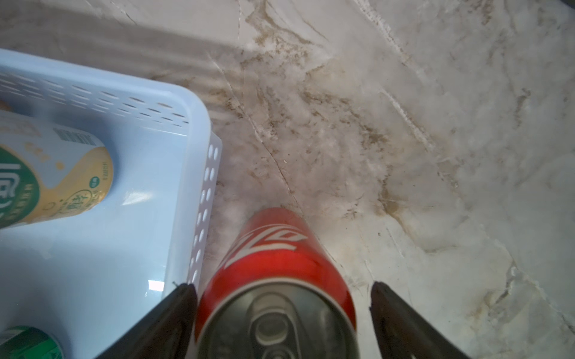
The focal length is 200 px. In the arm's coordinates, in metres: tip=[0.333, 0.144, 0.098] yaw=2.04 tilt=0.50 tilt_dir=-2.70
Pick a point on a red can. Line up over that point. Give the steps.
Red can: at (276, 309)
Going straight down, the gripper lands at: (284, 293)
Gap right in the image ~ -0.003 m
Gap up in the image ~ 0.009 m (as if seen from straight overhead; perspective puts the point's pixel below the landing spot)
Image right, in the arm's axes = (cos(yaw), sin(yaw)) = (cos(2.04), sin(2.04)) = (-0.452, 0.892)
Image up, in the arm's axes = (-sin(yaw), cos(yaw)) = (-0.892, -0.452)
Move = gap right * image right + gap up * image up = -0.003 * (-0.452, 0.892) + 0.009 * (-0.892, -0.452) = (-0.007, -0.007) m
Target = tip + move = (0.333, 0.144) + (-0.007, -0.007) = (0.326, 0.137) m
Distance to move = sqrt((-0.007)**2 + (-0.007)**2) = 0.010 m
Lined up already (within 0.02 m)? 0.010 < 0.02, so yes
